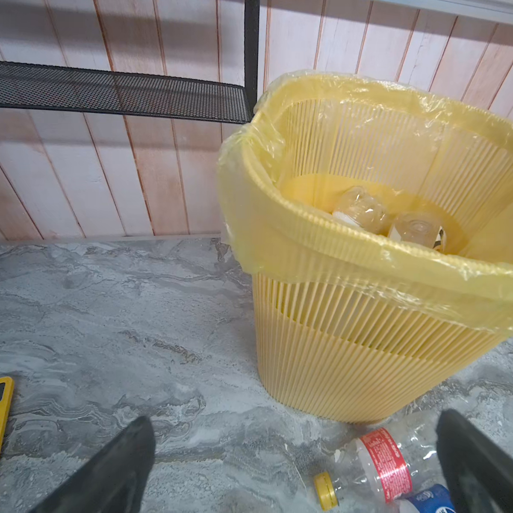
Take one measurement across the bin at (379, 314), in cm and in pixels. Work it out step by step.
Real size ≈ 27.9 cm
Edge pixels: (341, 75), (478, 357)
Size in pixels = √((478 - 341)² + (357 - 75)²) = 314 px
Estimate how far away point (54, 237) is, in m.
0.524
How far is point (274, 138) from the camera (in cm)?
20.6
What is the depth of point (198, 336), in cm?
42.0
